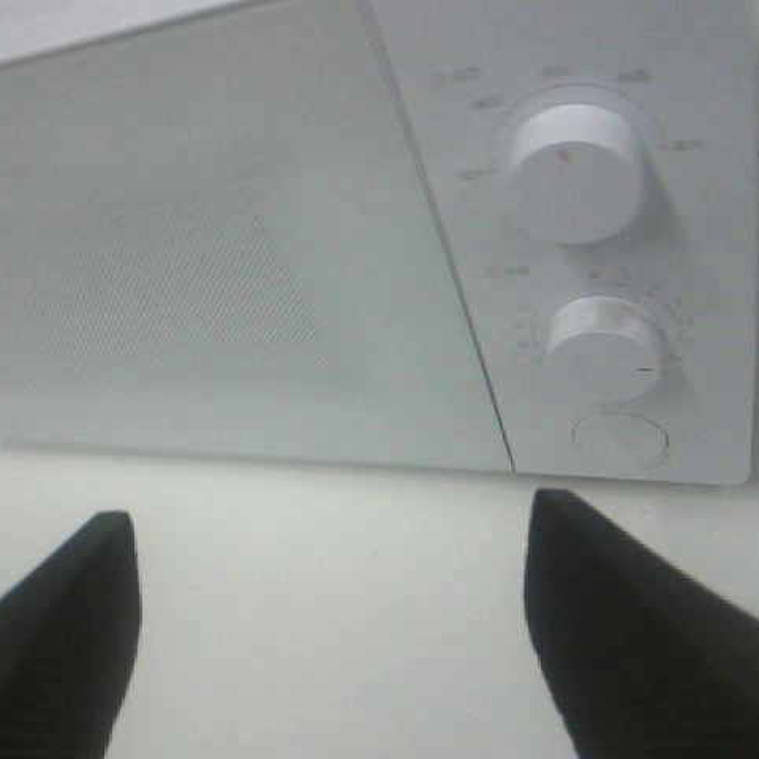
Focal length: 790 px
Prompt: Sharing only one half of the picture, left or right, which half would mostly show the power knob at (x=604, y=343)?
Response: right

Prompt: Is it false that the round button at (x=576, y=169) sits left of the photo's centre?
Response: yes

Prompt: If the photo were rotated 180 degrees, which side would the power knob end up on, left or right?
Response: left

